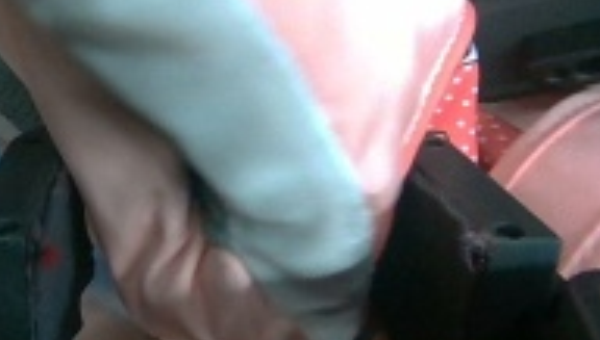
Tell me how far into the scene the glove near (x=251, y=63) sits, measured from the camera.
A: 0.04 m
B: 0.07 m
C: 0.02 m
B
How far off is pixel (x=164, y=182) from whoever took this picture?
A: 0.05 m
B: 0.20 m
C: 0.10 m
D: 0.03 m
C
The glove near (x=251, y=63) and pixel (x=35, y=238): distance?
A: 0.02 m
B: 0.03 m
B
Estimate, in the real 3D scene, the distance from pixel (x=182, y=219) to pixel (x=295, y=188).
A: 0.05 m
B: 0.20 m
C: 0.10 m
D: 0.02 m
D
